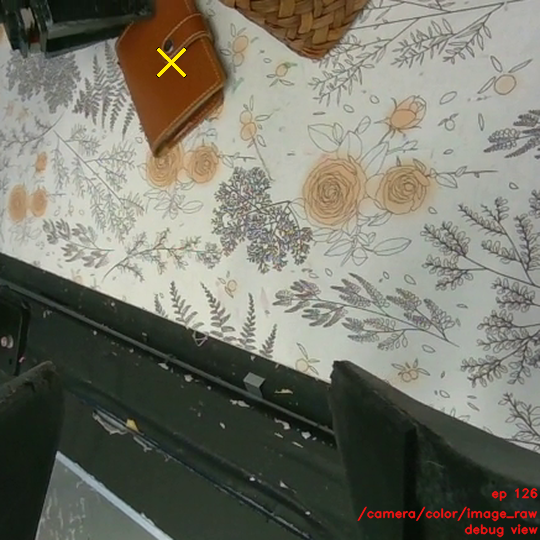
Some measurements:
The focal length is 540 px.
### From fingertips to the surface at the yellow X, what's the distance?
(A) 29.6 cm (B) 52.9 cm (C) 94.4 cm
A

